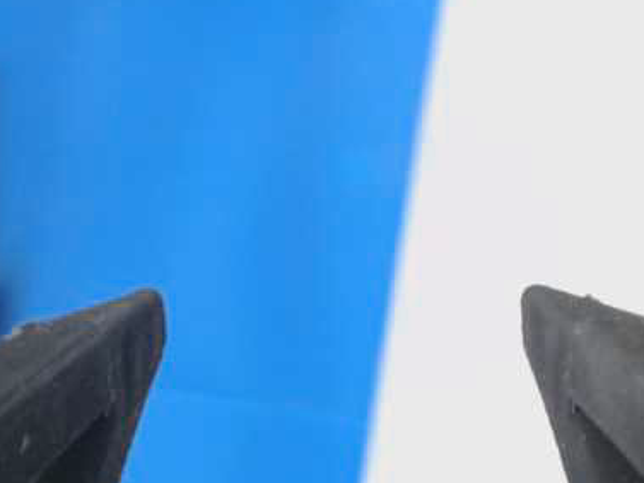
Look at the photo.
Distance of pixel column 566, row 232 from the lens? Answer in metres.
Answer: ~0.368 m
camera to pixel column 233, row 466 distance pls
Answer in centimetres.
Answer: ~34.0 cm
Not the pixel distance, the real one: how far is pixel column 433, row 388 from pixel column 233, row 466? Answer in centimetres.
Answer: ~6.7 cm
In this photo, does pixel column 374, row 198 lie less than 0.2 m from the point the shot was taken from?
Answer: nope
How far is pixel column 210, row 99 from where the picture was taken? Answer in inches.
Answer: ~15.2 in
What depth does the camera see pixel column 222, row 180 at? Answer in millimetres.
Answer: ~375 mm
